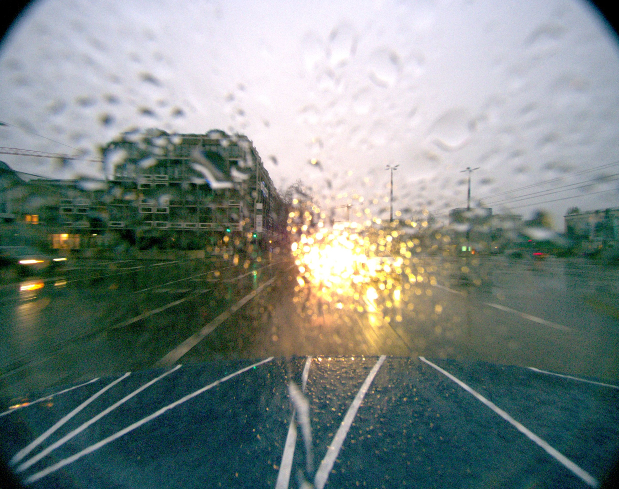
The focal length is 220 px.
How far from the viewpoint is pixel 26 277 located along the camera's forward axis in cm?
1090

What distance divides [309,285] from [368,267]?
12.6ft

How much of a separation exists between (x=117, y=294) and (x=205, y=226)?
109 ft

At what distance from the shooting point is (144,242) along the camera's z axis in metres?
44.7

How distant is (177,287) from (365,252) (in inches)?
344

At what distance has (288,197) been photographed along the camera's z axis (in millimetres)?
45717

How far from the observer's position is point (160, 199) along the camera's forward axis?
38.0 meters

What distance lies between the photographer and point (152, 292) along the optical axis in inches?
312

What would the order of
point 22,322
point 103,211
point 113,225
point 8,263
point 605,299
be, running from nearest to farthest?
point 22,322 → point 605,299 → point 8,263 → point 113,225 → point 103,211

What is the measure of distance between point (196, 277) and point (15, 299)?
559 centimetres

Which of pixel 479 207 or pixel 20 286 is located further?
pixel 479 207

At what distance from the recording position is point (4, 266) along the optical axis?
10685 mm

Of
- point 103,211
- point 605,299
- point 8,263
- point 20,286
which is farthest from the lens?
point 103,211

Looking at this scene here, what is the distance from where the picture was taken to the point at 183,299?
6.93m

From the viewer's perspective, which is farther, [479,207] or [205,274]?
[479,207]

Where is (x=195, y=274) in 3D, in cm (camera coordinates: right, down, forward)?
(-645, 152, 1216)

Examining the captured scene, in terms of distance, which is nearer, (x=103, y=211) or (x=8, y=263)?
(x=8, y=263)

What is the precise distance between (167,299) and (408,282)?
9261 mm

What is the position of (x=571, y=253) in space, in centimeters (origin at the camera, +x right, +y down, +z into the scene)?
(5435, 130, 4536)

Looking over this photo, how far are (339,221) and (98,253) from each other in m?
28.8

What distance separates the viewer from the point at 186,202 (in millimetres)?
37914

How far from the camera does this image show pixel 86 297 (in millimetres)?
7215

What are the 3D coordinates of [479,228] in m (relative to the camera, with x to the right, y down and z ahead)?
(48.93, -5.29, 62.97)
